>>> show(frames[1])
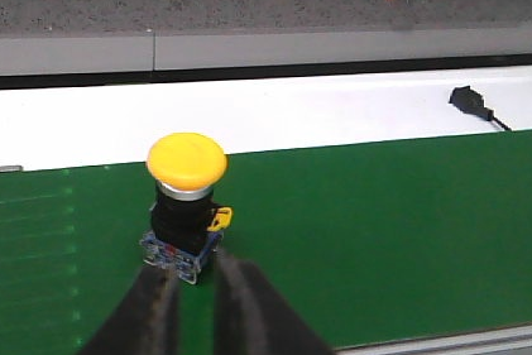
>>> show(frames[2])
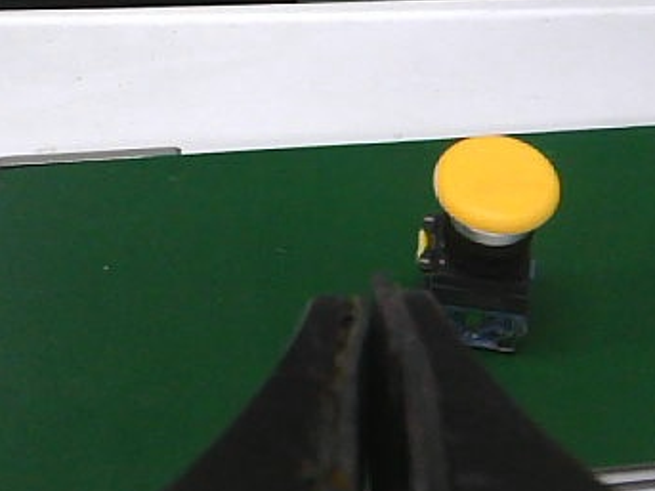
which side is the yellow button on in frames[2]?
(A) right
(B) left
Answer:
A
